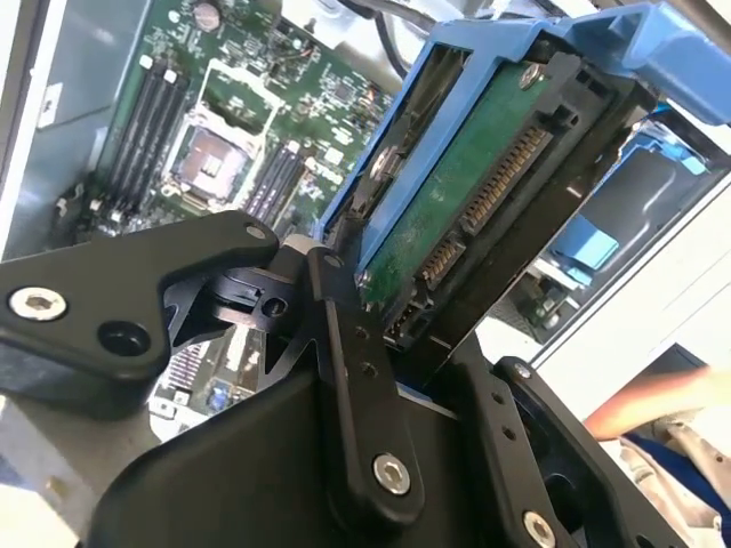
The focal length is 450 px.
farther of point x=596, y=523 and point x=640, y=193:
Point x=640, y=193.
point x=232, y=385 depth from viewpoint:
44 centimeters.
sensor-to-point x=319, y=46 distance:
39 centimeters.
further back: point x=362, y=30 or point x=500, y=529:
Point x=362, y=30.
